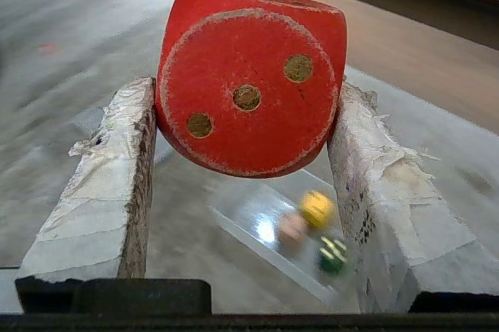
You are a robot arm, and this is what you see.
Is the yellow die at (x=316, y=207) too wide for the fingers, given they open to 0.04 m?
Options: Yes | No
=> Yes
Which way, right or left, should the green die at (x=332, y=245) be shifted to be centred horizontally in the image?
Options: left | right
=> left
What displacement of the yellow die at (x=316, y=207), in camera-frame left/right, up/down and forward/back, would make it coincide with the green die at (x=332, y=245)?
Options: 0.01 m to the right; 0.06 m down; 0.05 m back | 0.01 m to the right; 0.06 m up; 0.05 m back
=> 0.01 m to the right; 0.06 m down; 0.05 m back
